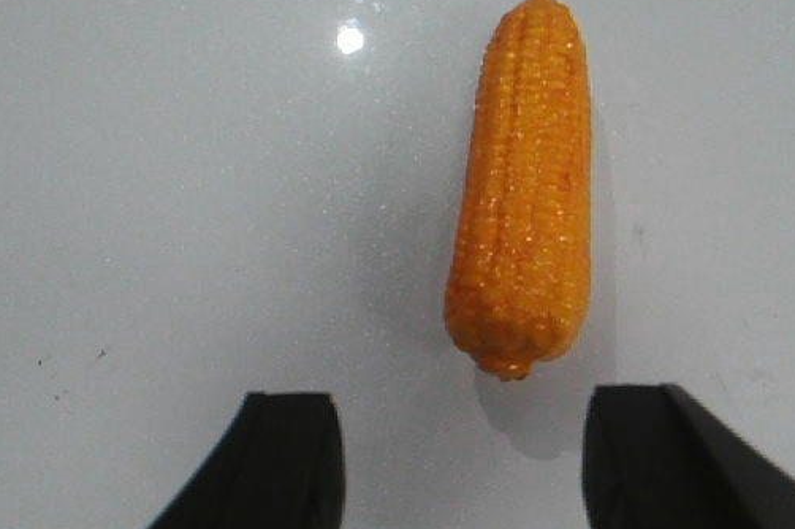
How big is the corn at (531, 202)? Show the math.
Actual size ≈ 13.3 cm
Endpoints: (504, 379), (562, 5)
Size in pixels = sqrt((562 - 504)^2 + (379 - 5)^2) = 378 px
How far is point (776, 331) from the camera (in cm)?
27.0
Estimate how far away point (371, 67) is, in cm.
31.1
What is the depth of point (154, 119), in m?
0.311
